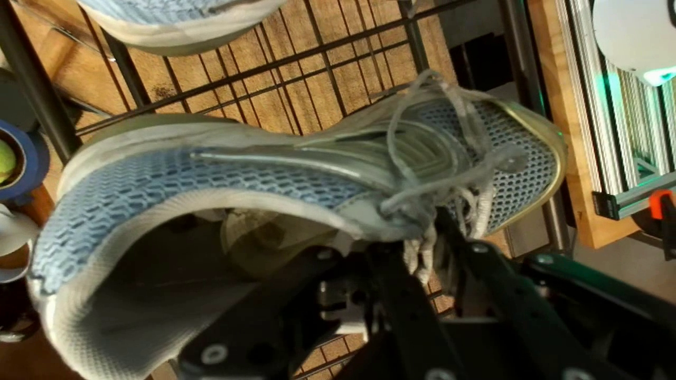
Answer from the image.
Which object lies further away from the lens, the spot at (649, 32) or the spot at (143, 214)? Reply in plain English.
It's the spot at (649, 32).

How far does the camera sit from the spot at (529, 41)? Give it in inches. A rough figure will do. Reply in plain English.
It's about 10 inches away.

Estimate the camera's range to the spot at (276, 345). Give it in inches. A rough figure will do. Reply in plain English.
3 inches from the camera.

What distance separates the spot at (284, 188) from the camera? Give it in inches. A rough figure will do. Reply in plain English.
Its depth is about 5 inches.

